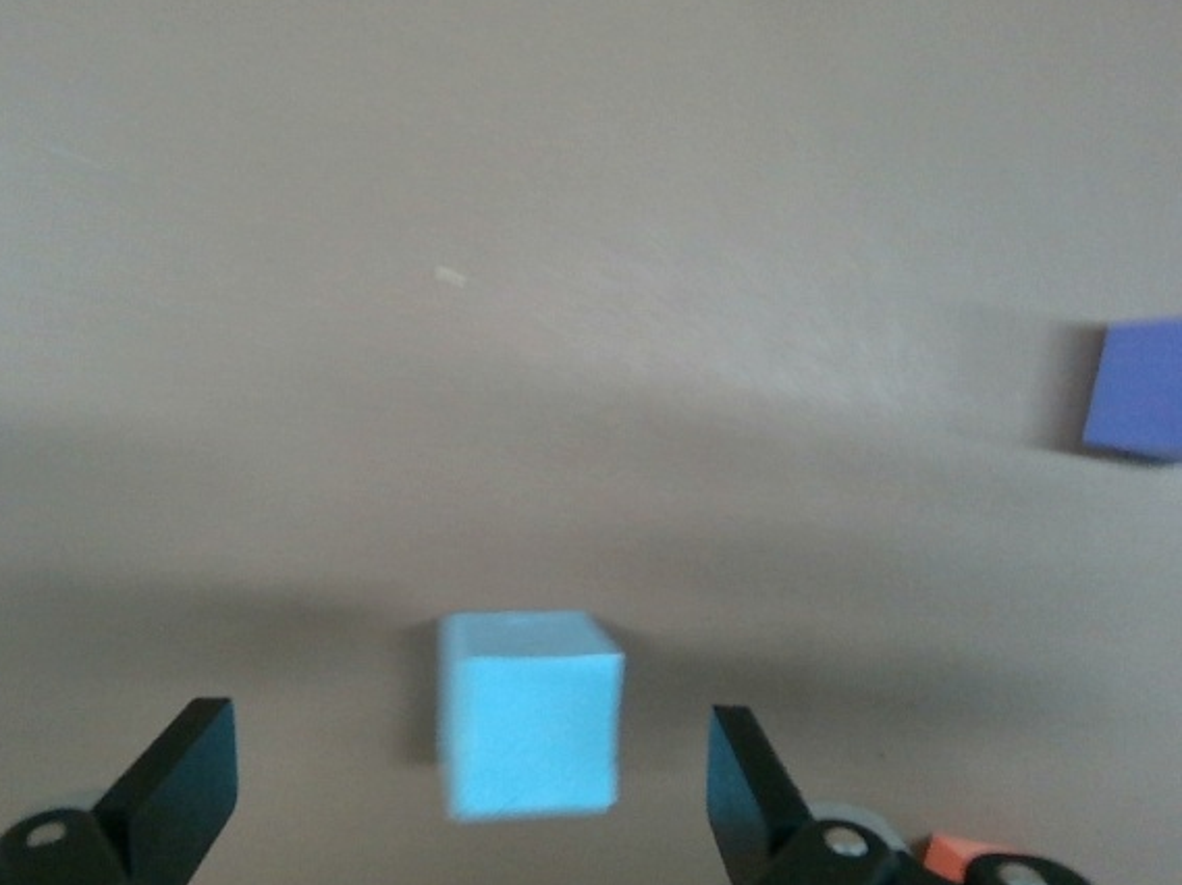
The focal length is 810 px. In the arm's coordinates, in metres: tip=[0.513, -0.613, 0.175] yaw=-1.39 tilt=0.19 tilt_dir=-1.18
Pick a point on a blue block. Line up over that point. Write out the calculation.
Blue block: at (530, 713)
Where the gripper would land: (422, 578)
Offset right in the image ≈ 0.033 m
Offset up in the image ≈ -0.038 m
Image right, in the arm's axes = (cos(yaw), sin(yaw)) = (cos(-1.39), sin(-1.39)) = (0.180, -0.984)
Image up, in the arm's axes = (-sin(yaw), cos(yaw)) = (0.984, 0.180)
Move = offset right × image right + offset up × image up = 0.033 × (0.180, -0.984) + (-0.038) × (0.984, 0.180) = (-0.031, -0.039) m
New position = tip + move = (0.513, -0.613) + (-0.031, -0.039) = (0.482, -0.652) m
Length of the move = √((-0.031)² + (-0.039)²) = 0.050 m
Already lined up (within 0.02 m)? 0.050 ≥ 0.02, so no
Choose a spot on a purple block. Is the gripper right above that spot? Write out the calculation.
Purple block: at (1135, 385)
Where the gripper would land: (422, 578)
Offset right in the image ≈ 0.323 m
Offset up in the image ≈ 0.076 m
Image right, in the arm's axes = (cos(yaw), sin(yaw)) = (cos(-1.39), sin(-1.39)) = (0.180, -0.984)
Image up, in the arm's axes = (-sin(yaw), cos(yaw)) = (0.984, 0.180)
Move = offset right × image right + offset up × image up = 0.323 × (0.180, -0.984) + 0.076 × (0.984, 0.180) = (0.133, -0.304) m
New position = tip + move = (0.513, -0.613) + (0.133, -0.304) = (0.646, -0.917) m
Length of the move = √(0.133² + (-0.304)²) = 0.332 m
Lined up (within 0.02 m)? 0.332 ≥ 0.02, so no
